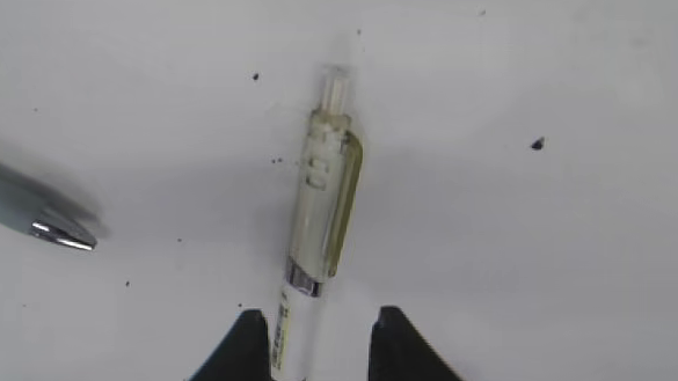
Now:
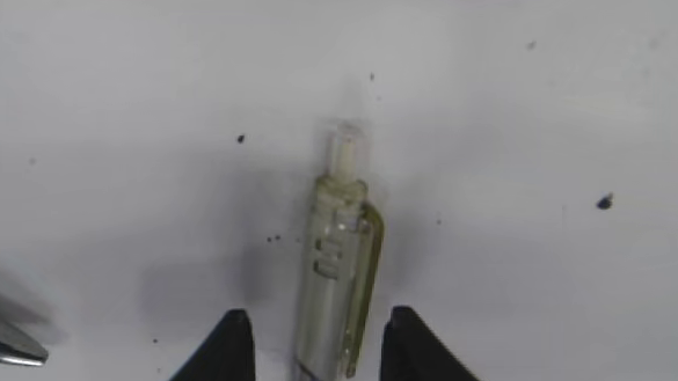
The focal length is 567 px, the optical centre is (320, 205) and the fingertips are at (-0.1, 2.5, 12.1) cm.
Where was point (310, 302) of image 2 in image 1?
[302, 209]
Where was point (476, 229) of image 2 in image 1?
[436, 160]
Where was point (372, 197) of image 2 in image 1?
[354, 127]
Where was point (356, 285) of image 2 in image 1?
[339, 199]
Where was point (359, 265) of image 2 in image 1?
[343, 182]
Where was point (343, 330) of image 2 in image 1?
[327, 234]
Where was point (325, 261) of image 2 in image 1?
[315, 175]
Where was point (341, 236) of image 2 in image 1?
[329, 156]
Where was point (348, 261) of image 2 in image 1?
[333, 176]
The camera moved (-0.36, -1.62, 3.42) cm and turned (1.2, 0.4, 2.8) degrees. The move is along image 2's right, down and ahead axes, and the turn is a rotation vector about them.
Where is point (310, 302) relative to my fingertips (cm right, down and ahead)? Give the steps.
Match in image 1: (302, 209)
Lens distortion: small
With the camera's turn undone = (302, 209) rotated by (-1.2, -0.4, -2.8) degrees = (299, 222)
Parallax in y = 222 - 302 = -80 px
Pixels from centre = 222 - 205 = 17 px
Depth = (focal length × move down - pixels from centre × move ahead) / parallax = (567 × (-1.62) - 17 × 3.42) / (-80) = (-918.54 - 58.14) / (-80) = -976.68 / (-80) = 12.2 cm
Right of the camera = (x - centre x) × depth / focal length = (310 - 320) × 12.2 / 567 = -0.2 cm
Down from the camera = (y - centre y) × depth / focal length = (302 - 205) × 12.2 / 567 = 2.1 cm
Offset = (right, down, depth) - fingertips = (-0.2, 2.1, 12.2) - (-0.1, 2.5, 12.1) = (-0.1, -0.4, 0.1) cm
Would the fingertips close on that exact spot? yes
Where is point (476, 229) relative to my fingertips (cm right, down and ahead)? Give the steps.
Match in image 1: (436, 160)
Lens distortion: small
With the camera's turn undone = (436, 160) rotated by (-1.2, -0.4, -2.8) degrees = (430, 166)
Parallax in y = 166 - 229 = -63 px
Pixels from centre = 166 - 205 = -39 px
Depth = (focal length × move down - pixels from centre × move ahead) / parallax = (567 × (-1.62) - (-39) × 3.42) / (-63) = (-918.54 - (-133.38)) / (-63) = -785.16 / (-63) = 12.5 cm
Right of the camera = (x - centre x) × depth / focal length = (476 - 320) × 12.5 / 567 = 3.4 cm
Down from the camera = (y - centre y) × depth / focal length = (229 - 205) × 12.5 / 567 = 0.5 cm
Offset = (right, down, depth) - fingertips = (3.4, 0.5, 12.5) - (-0.1, 2.5, 12.1) = (3.5, -2.0, 0.4) cm
Would the fingertips close on that exact spot? maybe
